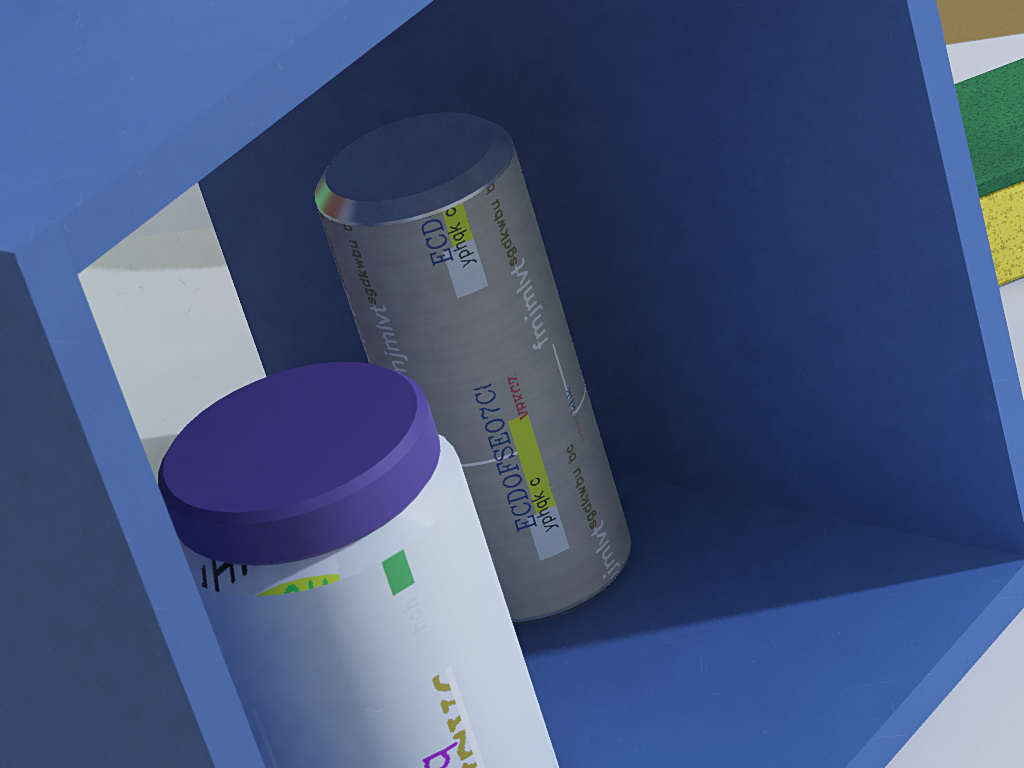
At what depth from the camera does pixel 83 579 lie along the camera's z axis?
63.0 cm

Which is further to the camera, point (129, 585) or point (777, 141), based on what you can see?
point (777, 141)

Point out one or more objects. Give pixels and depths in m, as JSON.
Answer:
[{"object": "can", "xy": [480, 345], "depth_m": 0.850}]

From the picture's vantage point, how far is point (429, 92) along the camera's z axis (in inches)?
35.76

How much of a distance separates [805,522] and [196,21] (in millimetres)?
311

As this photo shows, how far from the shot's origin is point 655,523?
0.924 meters

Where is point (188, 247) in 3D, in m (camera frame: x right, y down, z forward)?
(-0.114, -0.048, 1.173)

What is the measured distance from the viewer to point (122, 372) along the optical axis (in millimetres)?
1107

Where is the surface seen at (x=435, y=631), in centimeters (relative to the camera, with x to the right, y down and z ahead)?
(-1.8, 5.7, 76.9)

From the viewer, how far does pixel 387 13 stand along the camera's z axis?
2.122ft

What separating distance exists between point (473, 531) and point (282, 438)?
50 mm

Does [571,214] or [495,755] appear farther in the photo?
[571,214]

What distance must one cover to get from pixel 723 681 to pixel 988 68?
1.144 feet

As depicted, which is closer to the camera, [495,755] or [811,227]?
[495,755]

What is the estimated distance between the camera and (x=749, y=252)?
34.05 inches

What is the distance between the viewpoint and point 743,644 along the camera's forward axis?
86.5 cm

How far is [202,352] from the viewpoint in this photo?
110.4 cm

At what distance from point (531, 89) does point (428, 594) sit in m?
0.174
